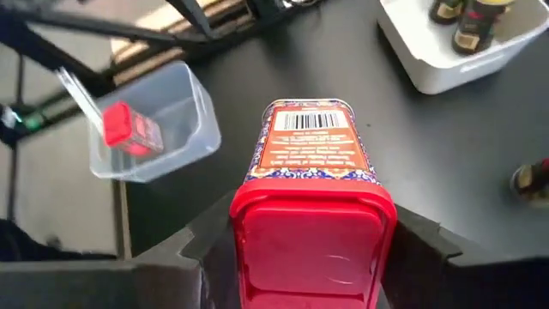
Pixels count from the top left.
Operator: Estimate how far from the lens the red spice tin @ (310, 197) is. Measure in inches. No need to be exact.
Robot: Somewhere near 3 inches.
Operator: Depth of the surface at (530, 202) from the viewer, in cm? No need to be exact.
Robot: That's 33 centimetres.
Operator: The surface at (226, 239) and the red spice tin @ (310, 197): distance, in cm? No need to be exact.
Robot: It's about 3 centimetres.
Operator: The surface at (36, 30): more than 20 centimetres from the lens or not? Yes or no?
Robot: yes
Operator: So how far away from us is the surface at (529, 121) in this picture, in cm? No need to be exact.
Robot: Estimated at 36 centimetres.
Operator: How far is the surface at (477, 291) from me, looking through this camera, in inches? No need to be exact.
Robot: 2 inches.
